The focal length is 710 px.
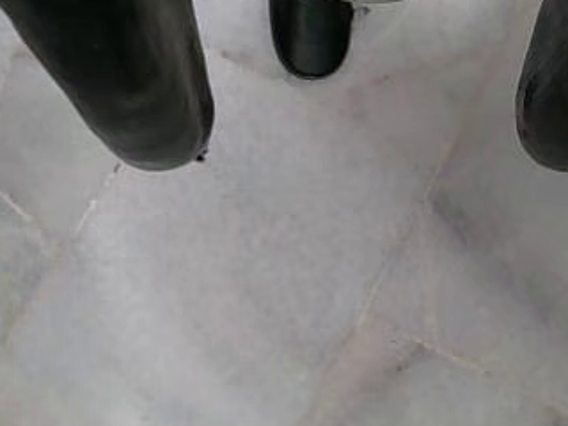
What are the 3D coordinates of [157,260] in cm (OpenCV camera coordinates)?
(-10.9, 4.0, 61.9)

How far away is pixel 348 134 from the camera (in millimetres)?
618

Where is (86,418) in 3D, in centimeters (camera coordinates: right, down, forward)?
(-16.9, 17.6, 62.1)

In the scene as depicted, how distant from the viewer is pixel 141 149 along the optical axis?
3.87 inches

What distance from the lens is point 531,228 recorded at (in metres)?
0.629

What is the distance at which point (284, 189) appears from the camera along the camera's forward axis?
61.9 cm

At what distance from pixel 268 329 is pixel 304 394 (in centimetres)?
6.7

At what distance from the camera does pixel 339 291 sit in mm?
625

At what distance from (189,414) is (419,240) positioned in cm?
25.4

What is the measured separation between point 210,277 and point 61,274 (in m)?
0.126

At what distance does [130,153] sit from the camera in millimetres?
100

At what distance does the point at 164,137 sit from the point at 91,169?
539 mm

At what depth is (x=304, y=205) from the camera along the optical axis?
24.42 inches

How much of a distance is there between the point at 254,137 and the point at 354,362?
220mm

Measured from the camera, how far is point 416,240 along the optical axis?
0.625 metres

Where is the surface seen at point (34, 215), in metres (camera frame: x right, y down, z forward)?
(-0.211, 0.002, 0.615)

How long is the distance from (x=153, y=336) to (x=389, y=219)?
0.230 metres

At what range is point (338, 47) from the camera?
1.970 ft
